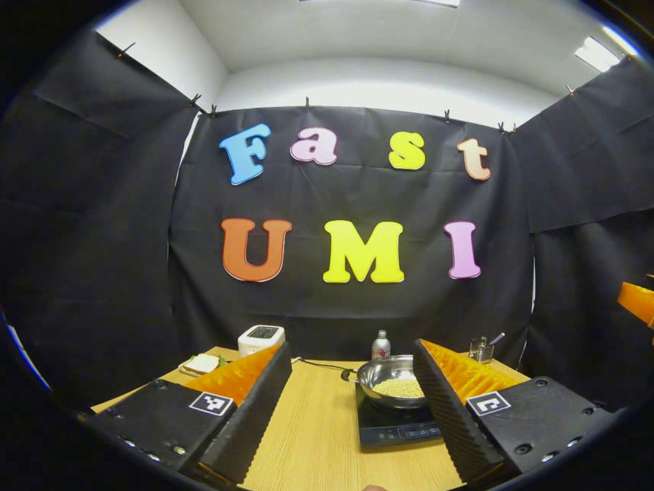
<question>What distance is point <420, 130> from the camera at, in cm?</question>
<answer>111.9 cm</answer>
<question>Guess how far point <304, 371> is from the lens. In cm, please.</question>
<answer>73.2 cm</answer>
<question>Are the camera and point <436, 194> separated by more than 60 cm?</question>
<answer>yes</answer>
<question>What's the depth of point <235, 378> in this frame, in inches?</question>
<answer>3.7 in</answer>
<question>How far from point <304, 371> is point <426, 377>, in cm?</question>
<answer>76.1 cm</answer>
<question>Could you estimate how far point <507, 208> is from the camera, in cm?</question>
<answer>100.0 cm</answer>
